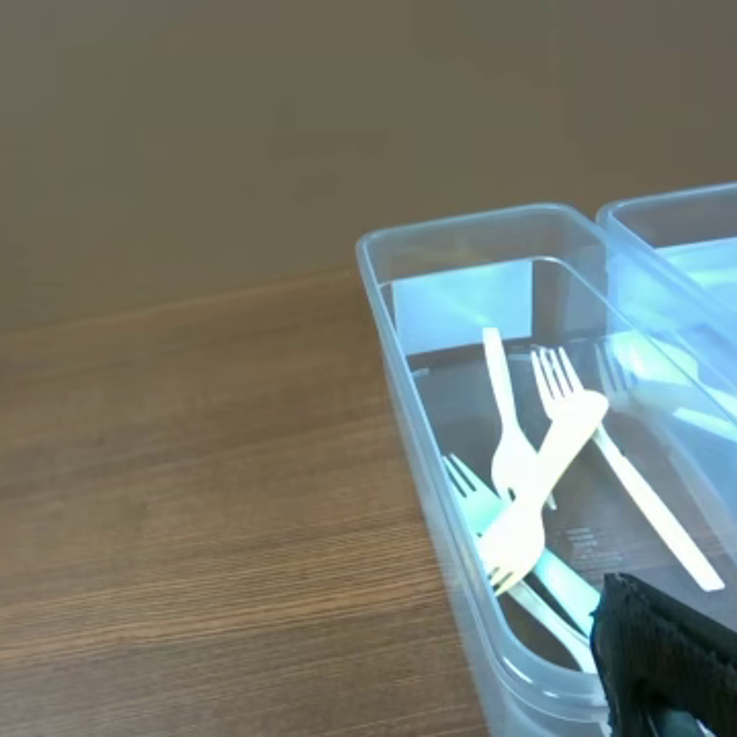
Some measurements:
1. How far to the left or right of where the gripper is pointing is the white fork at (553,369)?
17 centimetres to the right
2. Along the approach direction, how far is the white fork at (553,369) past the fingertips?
30 centimetres
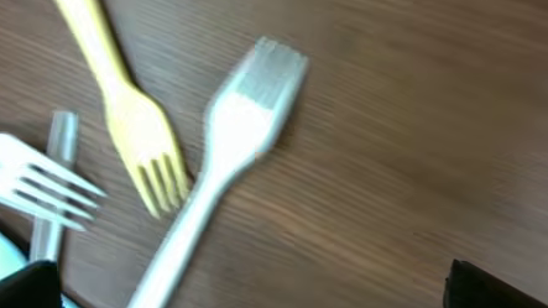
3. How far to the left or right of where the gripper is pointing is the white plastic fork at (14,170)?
11 centimetres to the left
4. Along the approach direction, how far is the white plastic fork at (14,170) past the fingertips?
8 centimetres
